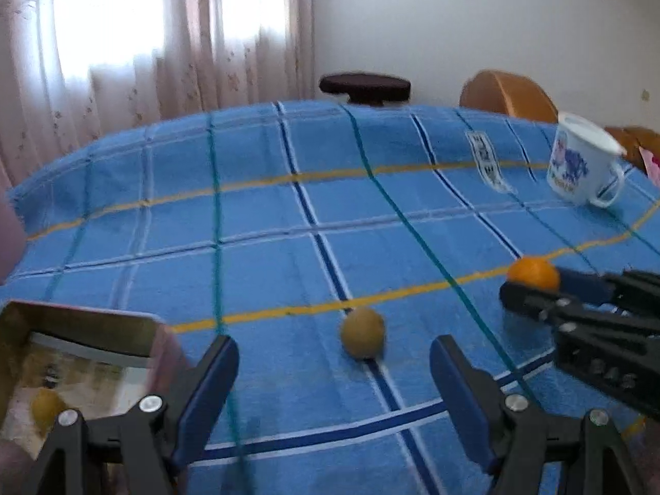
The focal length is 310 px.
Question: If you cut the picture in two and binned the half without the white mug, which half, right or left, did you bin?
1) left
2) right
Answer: 1

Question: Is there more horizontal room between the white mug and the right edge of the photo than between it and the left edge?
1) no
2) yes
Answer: 1

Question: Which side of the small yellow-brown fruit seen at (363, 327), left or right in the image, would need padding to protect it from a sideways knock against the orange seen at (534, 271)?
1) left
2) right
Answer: 2

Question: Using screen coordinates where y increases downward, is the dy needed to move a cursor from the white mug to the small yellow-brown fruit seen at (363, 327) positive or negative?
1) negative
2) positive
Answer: 2

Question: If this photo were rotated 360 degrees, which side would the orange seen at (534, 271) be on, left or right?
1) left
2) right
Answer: 2

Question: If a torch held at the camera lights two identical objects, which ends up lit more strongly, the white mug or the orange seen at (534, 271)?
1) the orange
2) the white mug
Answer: 1

